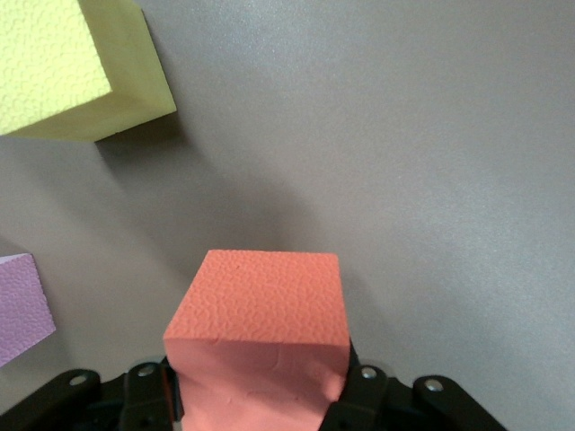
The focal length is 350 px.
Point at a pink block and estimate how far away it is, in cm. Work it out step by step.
Location: (256, 337)
Edge pixels: (164, 340), (349, 340)
Size in pixels = 349 - 164 = 185 px
Actual size ≈ 5.7 cm
Depth = focal length * actual size / size in pixels = 350 * 5.7 / 185 = 10.8 cm
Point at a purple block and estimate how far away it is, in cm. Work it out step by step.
Location: (27, 323)
Edge pixels: (27, 254), (27, 348)
Size in pixels = 348 - 254 = 94 px
Actual size ≈ 6.2 cm
Depth = focal length * actual size / size in pixels = 350 * 6.2 / 94 = 23.1 cm
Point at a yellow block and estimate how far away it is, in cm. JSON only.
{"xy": [83, 78], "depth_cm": 14.5}
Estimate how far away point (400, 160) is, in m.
0.20
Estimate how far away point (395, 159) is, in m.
0.20
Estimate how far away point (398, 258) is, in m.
0.21
